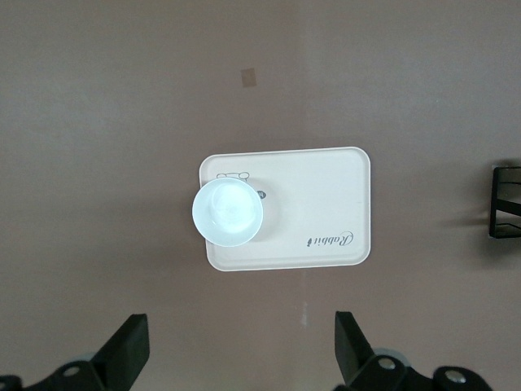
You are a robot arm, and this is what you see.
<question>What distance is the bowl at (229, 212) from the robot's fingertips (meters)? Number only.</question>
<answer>0.412</answer>
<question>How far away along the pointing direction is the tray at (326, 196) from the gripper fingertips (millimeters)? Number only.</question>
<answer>418</answer>
